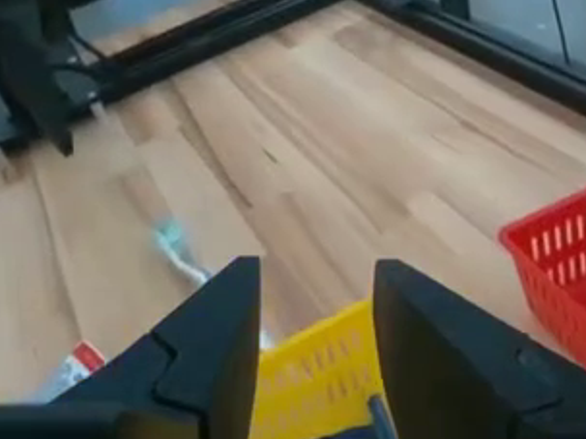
Operator: What's the distance between the point at (113, 287) and the point at (521, 2)? Give it in meters. No need to be exact. Reply in plain English.
Robot: roughly 2.31 meters
Operator: From the camera, how far is the point at (2, 229)? Give it in meters. No need to be exact. Reply in plain English.
Robot: Somewhere near 0.52 meters.
Operator: What distance separates the point at (105, 99) from the camera? Give it in meters. No need to be exact. Reply in plain English.
Robot: I'd say 0.64 meters.
Operator: Do you think the point at (113, 287) or the point at (521, 2) is closer to the camera? Reply in plain English.
Robot: the point at (113, 287)
Operator: Say the depth of the point at (273, 80). Give it in meters. No need to be exact. Reply in plain English.
Robot: Approximately 0.60 meters.
